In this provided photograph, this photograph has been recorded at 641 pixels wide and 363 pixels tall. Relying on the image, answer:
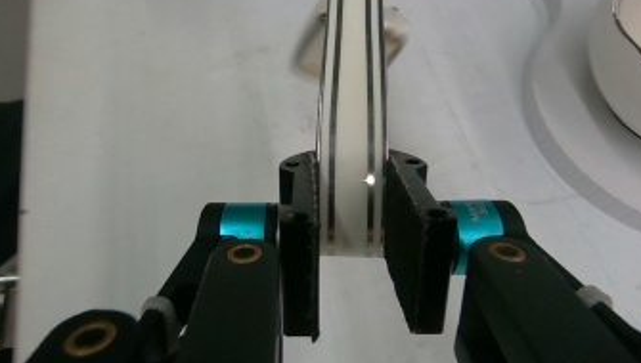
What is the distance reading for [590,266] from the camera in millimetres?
225

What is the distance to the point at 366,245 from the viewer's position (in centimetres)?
9.1

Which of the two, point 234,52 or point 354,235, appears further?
point 234,52

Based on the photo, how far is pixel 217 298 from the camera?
0.059 metres

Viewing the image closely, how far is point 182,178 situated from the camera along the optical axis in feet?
0.780

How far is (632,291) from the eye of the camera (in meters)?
0.220

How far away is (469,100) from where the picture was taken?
26.8cm

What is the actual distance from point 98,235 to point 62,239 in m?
0.019

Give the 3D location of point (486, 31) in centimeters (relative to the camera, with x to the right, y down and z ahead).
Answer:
(11.8, -10.7, 29.5)

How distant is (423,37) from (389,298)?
0.598ft

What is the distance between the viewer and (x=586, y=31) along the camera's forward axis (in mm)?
280

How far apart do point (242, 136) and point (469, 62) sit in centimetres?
16.1

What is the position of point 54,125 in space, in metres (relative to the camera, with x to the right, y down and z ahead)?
(-0.165, -0.035, 0.250)

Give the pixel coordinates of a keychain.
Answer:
(353, 134)

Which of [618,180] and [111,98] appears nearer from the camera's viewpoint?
[618,180]

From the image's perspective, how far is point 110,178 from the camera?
0.236 metres

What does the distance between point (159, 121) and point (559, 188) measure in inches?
9.51

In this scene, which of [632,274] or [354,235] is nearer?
[354,235]
